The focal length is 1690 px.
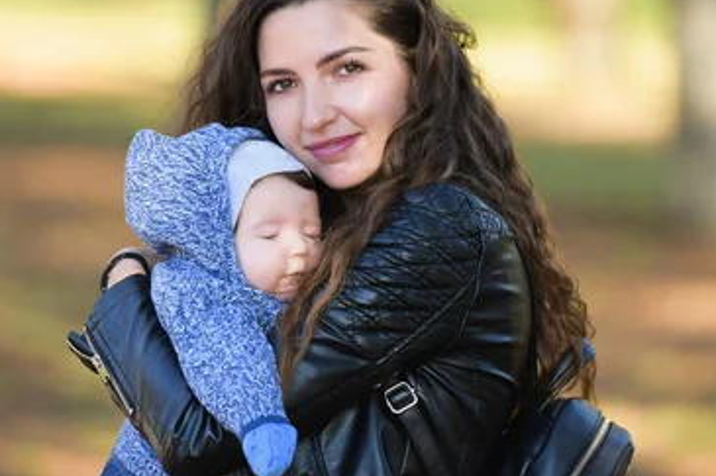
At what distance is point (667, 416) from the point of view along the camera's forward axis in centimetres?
832

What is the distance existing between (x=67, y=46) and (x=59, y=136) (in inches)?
284

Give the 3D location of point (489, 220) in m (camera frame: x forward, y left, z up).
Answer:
(2.47, -0.19, 0.03)

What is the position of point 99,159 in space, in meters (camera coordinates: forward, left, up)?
(15.22, 2.33, 0.71)

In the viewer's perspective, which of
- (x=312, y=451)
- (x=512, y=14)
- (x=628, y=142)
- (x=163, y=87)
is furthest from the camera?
(x=512, y=14)

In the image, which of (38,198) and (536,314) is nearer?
(536,314)

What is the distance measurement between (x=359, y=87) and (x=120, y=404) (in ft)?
1.98

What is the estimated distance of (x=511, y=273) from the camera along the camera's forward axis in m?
2.49

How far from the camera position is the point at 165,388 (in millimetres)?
2394

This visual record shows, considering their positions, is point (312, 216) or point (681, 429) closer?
point (312, 216)

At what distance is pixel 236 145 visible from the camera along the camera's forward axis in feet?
8.43

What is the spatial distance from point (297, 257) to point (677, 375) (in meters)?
6.93

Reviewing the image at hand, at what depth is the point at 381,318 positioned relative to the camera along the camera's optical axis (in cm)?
238

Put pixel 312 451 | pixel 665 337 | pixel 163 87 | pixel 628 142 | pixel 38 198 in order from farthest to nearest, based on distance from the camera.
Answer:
pixel 163 87, pixel 628 142, pixel 38 198, pixel 665 337, pixel 312 451

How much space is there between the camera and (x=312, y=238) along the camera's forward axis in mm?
2516

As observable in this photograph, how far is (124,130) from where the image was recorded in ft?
55.7

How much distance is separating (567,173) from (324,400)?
12904 mm

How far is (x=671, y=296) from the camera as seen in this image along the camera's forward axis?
35.4 ft

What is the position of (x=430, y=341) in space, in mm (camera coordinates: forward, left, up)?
(2407, -103, -148)

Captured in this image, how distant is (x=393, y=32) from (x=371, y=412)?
621 mm

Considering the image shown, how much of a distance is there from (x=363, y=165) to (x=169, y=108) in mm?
13414

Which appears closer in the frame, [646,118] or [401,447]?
[401,447]

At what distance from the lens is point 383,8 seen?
8.61ft
